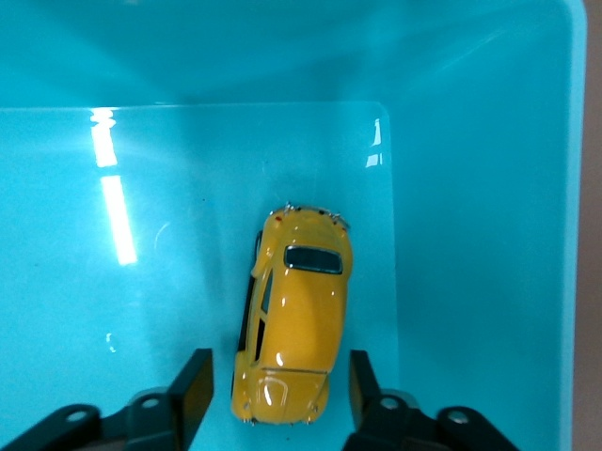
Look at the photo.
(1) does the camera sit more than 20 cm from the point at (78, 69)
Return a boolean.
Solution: False
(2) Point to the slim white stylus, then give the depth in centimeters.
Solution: This photo doesn't show any slim white stylus.
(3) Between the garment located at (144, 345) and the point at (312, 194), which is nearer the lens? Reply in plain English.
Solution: No garment in view, so I can't say.
